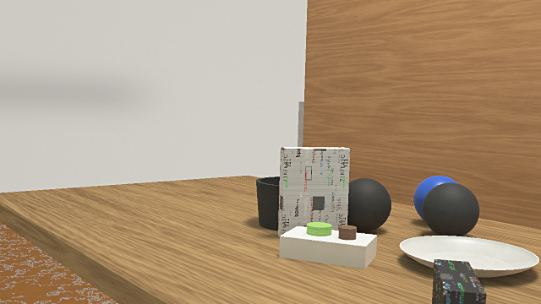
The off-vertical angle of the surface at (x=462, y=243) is 59°.
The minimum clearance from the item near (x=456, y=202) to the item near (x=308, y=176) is 0.096 m.
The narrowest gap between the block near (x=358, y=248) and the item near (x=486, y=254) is 0.024 m.
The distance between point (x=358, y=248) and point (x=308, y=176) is 0.134 m.
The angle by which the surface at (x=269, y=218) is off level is 84°.
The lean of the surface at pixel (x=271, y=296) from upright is 90°.
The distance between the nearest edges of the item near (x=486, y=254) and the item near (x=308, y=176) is 0.085 m.
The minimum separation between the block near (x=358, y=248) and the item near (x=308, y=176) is 0.031 m.
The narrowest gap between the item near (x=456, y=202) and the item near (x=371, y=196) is 0.037 m.
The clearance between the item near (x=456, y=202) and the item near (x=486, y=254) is 0.033 m.
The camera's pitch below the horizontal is 5°.
